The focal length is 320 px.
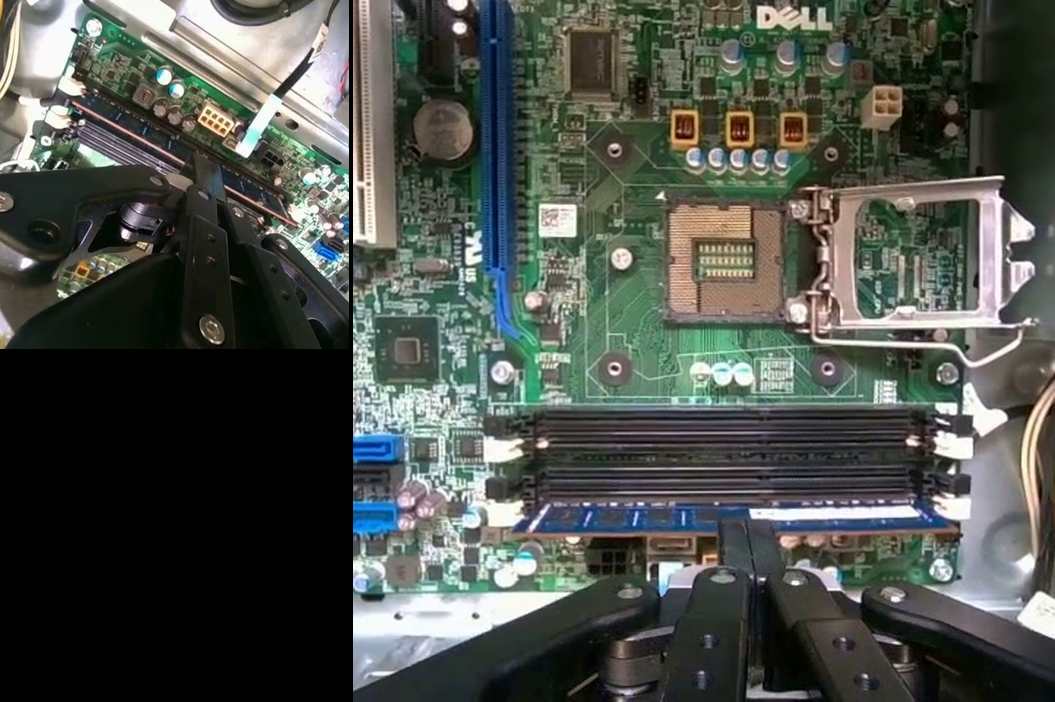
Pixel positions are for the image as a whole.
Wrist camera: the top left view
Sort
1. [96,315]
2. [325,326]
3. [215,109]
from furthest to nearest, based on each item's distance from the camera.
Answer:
[215,109] → [325,326] → [96,315]

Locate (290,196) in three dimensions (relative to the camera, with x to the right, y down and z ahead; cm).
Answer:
(7.6, 1.4, 20.9)

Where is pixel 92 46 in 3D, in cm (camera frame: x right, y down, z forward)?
(-4.3, -6.8, 17.5)

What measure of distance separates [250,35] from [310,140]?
0.244 ft

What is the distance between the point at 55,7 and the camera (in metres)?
0.177

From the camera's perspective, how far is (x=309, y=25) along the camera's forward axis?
0.580 feet

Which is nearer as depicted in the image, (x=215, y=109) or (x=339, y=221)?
(x=215, y=109)

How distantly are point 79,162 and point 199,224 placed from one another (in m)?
0.131

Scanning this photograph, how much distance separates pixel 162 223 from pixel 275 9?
13.0 centimetres

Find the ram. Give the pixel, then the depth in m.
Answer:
(136, 125), 0.168 m

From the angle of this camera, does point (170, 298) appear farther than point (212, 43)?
No

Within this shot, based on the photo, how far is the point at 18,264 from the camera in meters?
0.065

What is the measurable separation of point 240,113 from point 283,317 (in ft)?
0.444

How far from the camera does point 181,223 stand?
0.333 ft

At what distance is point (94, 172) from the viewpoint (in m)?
0.101

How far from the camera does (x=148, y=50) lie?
174 millimetres

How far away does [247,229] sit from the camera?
0.115 m

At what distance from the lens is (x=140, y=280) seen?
76mm
